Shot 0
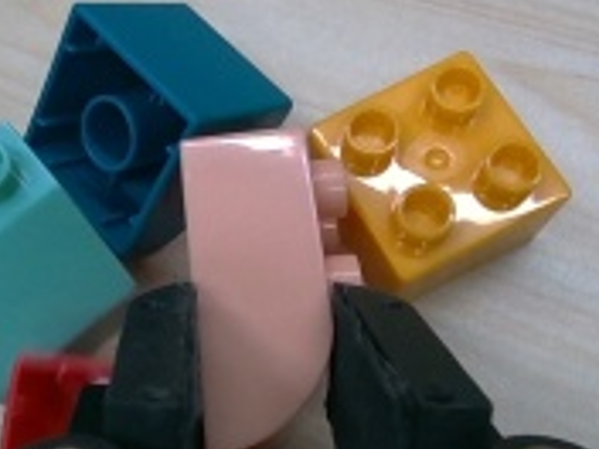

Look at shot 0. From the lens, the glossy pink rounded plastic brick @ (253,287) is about 3.7 inches away.
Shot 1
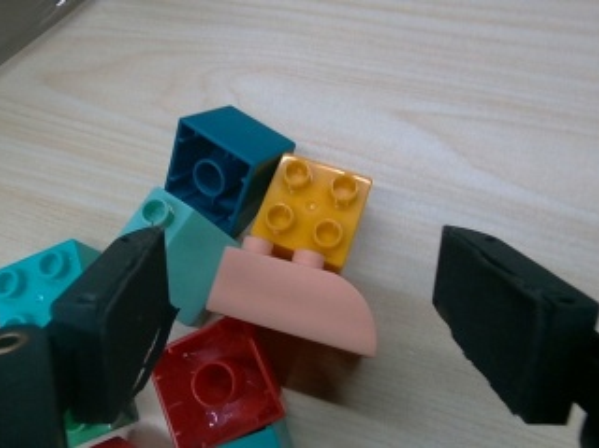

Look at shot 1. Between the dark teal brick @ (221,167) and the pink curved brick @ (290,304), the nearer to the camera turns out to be the pink curved brick.
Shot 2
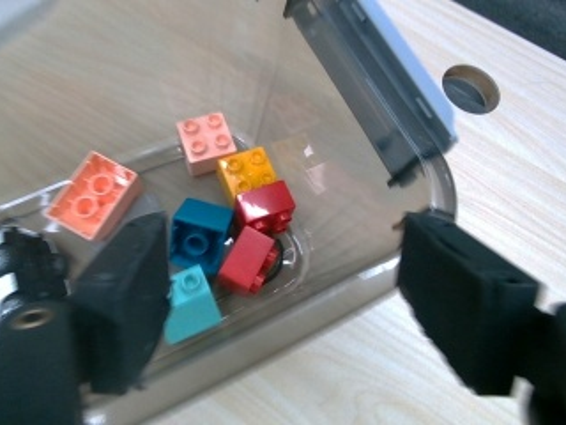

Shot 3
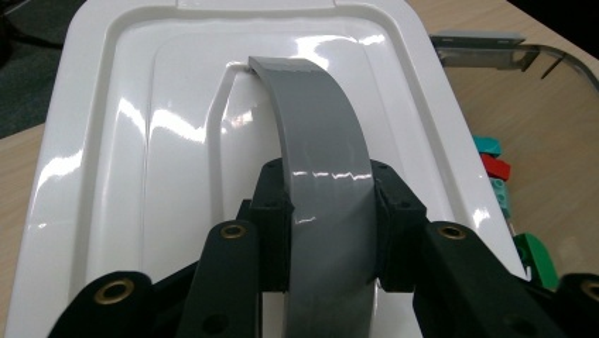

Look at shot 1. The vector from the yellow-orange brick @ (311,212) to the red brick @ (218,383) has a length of 2.3 inches.
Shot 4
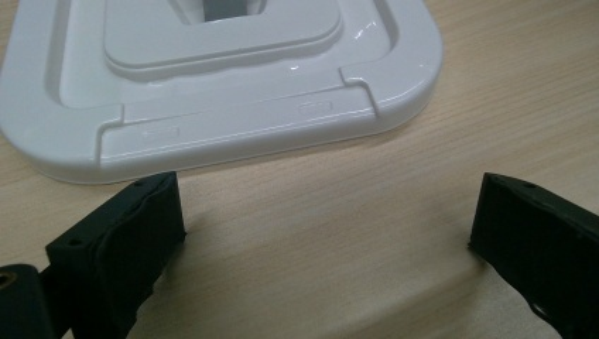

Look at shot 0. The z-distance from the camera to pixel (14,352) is 4.6 inches.
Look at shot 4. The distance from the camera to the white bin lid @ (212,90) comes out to 4.5 inches.
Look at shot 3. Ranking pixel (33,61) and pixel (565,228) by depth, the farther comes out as pixel (33,61).
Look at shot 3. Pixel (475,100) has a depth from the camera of 12.3 inches.
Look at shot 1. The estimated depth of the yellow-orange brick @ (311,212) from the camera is 5.2 inches.
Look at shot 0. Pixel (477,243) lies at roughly 4.8 inches from the camera.
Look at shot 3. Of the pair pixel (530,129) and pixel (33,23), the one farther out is pixel (33,23).
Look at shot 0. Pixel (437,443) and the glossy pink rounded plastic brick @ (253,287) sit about 1.2 inches from each other.
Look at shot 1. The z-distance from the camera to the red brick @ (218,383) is 4.6 inches.
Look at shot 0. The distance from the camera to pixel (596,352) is 5.3 inches.
